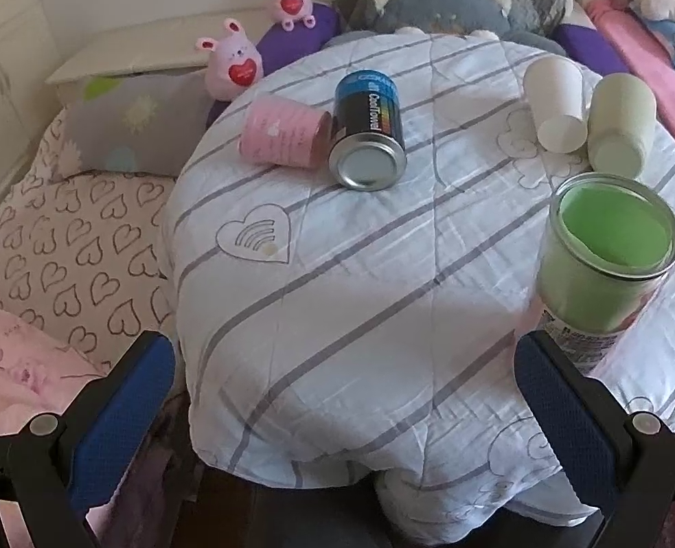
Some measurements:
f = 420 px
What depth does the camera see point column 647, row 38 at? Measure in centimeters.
~80.4 centimeters
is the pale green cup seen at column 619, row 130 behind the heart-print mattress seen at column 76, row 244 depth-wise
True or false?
false
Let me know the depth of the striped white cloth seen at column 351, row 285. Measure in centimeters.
~30.6 centimeters
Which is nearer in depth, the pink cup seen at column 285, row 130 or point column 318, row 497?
the pink cup seen at column 285, row 130
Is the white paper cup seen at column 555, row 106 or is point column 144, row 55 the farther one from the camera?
point column 144, row 55
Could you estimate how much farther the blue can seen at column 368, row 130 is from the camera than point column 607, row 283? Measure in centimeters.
~16.6 centimeters
